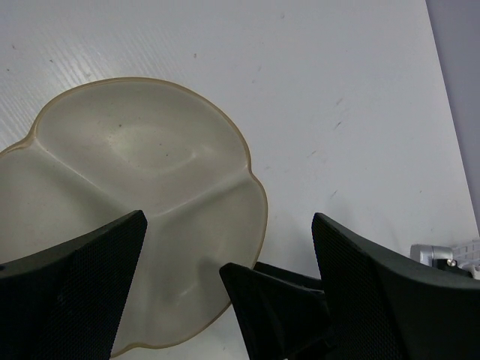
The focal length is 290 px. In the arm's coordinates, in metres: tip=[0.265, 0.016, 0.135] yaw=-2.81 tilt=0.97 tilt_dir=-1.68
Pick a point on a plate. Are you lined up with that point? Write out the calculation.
Plate: pixel (136, 188)
Spot straight below the gripper: (159, 197)
Error right in the picture ≈ -0.019 m
Error up in the picture ≈ 0.009 m
Picture right, in the arm's axes = (cos(yaw), sin(yaw)) = (cos(-2.81), sin(-2.81)) = (-0.946, -0.326)
Picture up, in the arm's axes = (-sin(yaw), cos(yaw)) = (0.326, -0.946)
Move = error right × picture right + error up × picture up = -0.019 × (-0.946, -0.326) + 0.009 × (0.326, -0.946) = (0.021, -0.002) m
Target = tip + move = (0.265, 0.016) + (0.021, -0.002) = (0.286, 0.014) m
Length of the move = √(0.021² + (-0.002)²) = 0.021 m
Lined up (within 0.02 m)? 0.021 ≥ 0.02, so no
